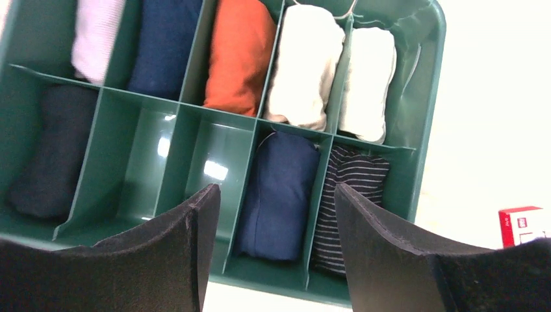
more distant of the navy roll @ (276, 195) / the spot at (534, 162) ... the spot at (534, 162)
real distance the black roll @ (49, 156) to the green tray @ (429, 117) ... 28.0 cm
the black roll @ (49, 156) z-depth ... 20.8 cm
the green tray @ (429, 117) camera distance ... 20.0 cm
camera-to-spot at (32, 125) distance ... 21.5 cm
